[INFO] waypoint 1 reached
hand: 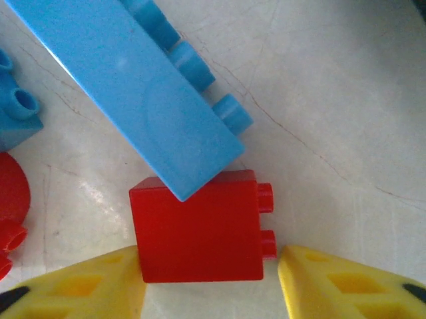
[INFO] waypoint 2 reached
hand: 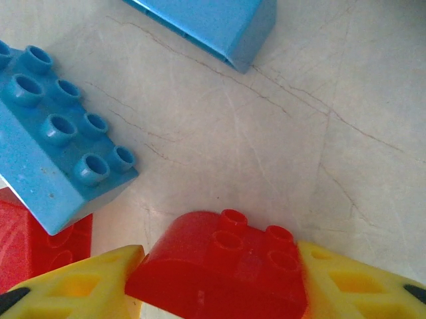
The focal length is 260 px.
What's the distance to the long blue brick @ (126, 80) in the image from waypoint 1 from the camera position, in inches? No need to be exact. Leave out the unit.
2
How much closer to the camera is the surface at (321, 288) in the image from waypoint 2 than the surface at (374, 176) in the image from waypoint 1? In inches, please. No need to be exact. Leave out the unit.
1
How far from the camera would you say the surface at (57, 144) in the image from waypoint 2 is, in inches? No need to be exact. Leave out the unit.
3
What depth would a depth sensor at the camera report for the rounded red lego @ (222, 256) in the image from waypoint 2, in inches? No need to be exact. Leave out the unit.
3
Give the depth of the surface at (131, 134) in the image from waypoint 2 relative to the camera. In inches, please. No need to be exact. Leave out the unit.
4
